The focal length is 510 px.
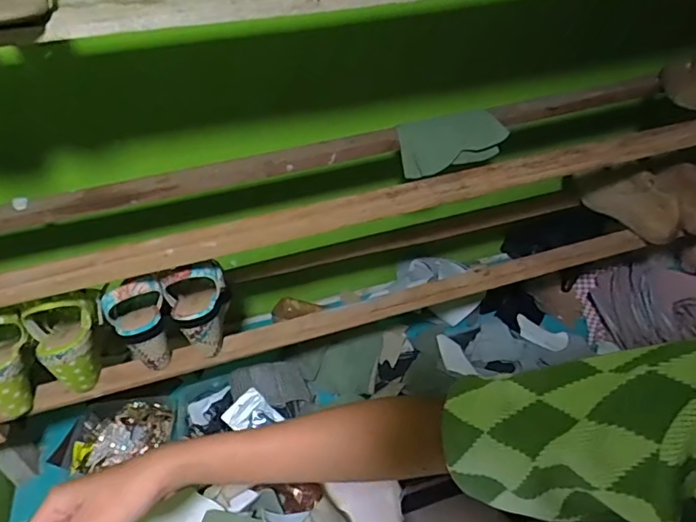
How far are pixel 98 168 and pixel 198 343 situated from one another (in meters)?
0.417

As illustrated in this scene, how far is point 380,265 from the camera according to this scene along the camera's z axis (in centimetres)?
116.8

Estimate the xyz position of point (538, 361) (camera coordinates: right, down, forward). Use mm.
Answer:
(367, 195, 992)

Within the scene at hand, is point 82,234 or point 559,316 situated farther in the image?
point 559,316

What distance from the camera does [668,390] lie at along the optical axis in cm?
26.7

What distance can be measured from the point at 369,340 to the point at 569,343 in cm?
40.8

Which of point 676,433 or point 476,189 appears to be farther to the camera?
point 476,189

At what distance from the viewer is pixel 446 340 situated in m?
1.017

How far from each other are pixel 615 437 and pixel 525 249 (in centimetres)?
109.0

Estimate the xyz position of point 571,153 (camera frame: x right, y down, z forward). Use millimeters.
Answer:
(326, -157, 749)

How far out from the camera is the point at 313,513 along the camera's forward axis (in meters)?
0.549

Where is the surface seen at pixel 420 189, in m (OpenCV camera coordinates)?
(0.098, -0.096, 0.696)

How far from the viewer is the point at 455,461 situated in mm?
383

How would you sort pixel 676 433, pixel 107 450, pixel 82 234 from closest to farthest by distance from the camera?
pixel 676 433
pixel 107 450
pixel 82 234

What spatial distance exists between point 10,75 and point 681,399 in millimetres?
893

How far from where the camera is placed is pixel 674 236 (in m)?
0.897

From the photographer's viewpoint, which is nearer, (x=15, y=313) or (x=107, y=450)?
(x=15, y=313)

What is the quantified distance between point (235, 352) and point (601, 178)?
73.8 centimetres

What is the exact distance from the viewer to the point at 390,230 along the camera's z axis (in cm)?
97.0

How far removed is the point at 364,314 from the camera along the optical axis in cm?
80.0

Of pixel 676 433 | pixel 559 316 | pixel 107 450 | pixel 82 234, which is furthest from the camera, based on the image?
pixel 559 316

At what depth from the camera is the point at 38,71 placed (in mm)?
760

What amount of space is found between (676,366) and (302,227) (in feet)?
1.523
